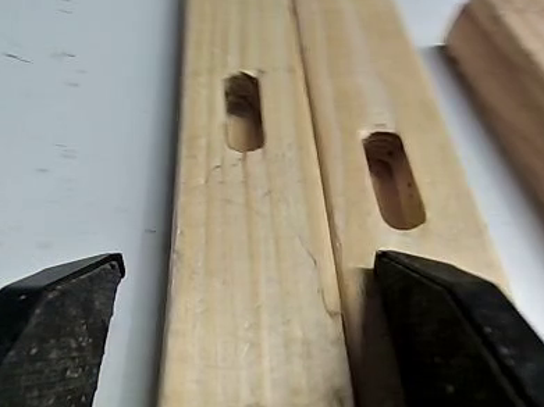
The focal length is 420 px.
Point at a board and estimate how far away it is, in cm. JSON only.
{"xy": [397, 192], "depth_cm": 11.1}
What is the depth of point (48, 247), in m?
0.110
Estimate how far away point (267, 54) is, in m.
0.131
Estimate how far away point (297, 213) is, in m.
0.101
